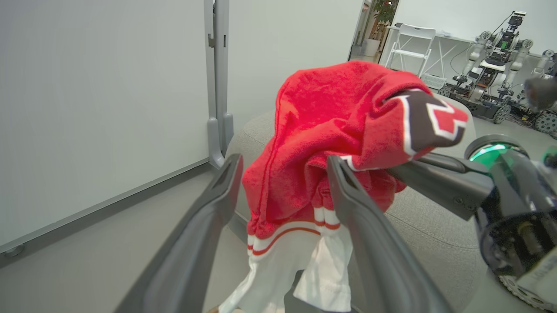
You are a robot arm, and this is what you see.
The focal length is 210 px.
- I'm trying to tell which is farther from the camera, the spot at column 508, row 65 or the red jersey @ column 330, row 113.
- the spot at column 508, row 65
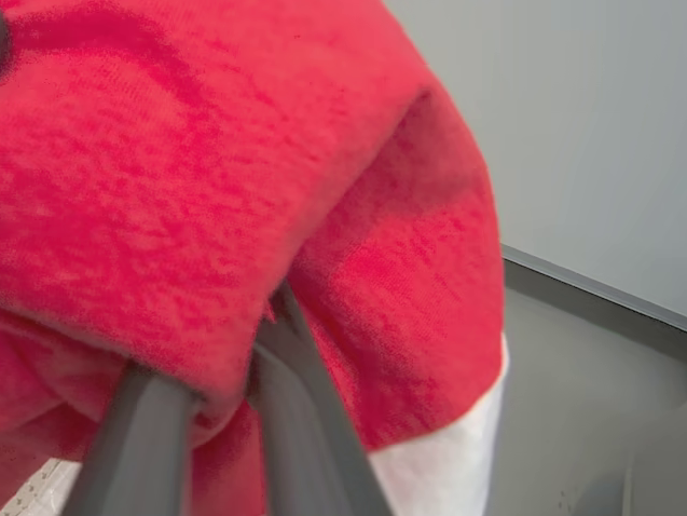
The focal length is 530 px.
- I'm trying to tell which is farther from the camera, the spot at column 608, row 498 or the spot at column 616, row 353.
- the spot at column 616, row 353
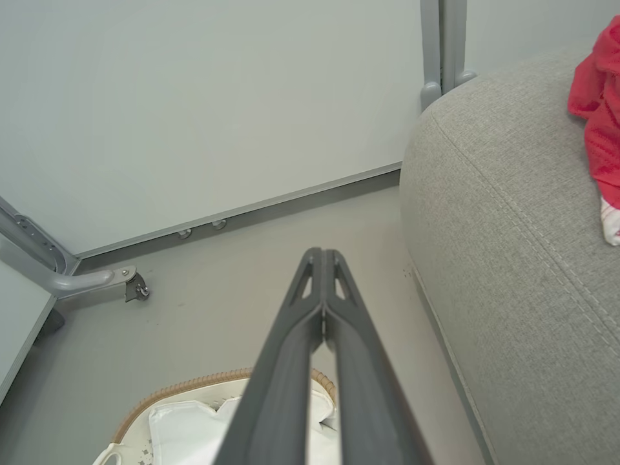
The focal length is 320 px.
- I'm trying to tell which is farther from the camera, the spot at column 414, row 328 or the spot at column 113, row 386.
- the spot at column 113, row 386
